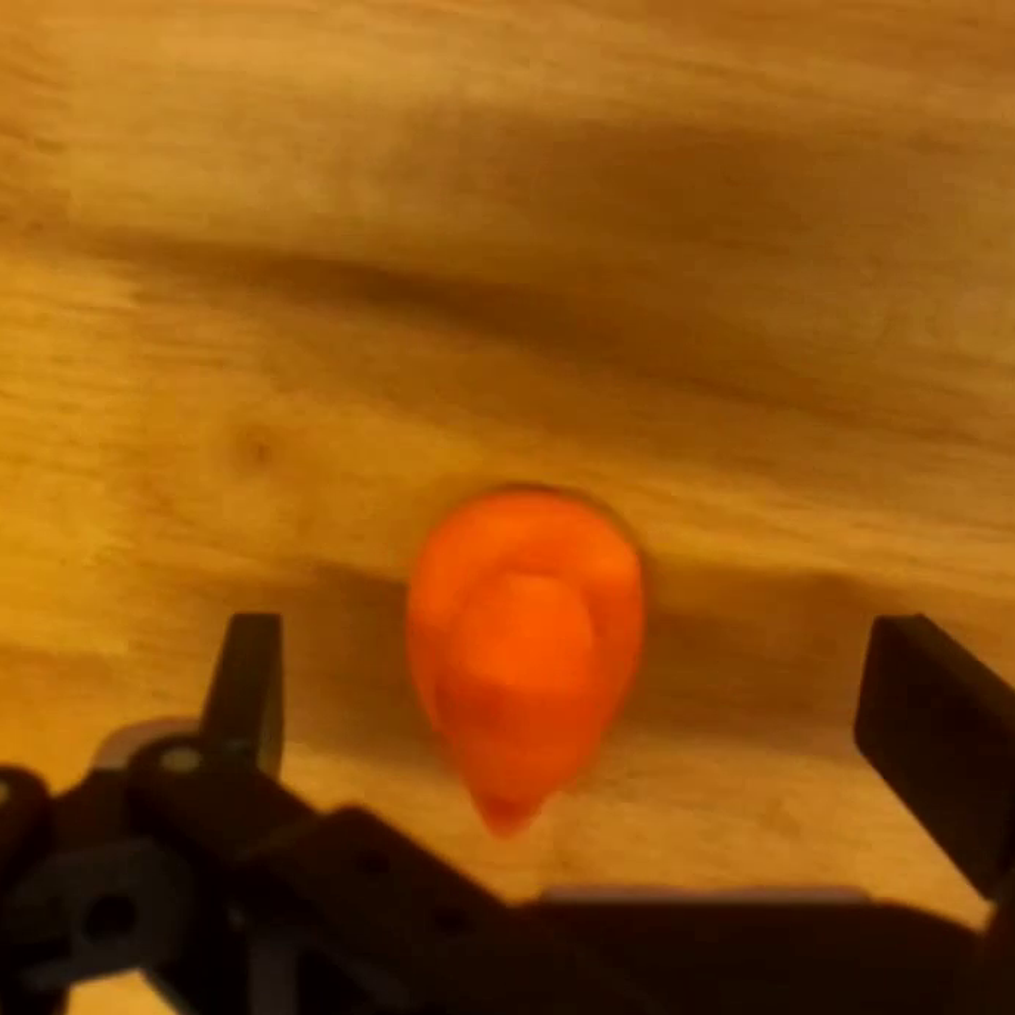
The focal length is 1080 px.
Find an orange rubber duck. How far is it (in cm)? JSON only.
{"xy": [524, 617], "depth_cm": 15.5}
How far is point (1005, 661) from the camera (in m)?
0.168
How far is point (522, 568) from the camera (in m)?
0.159
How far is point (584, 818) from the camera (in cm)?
19.0
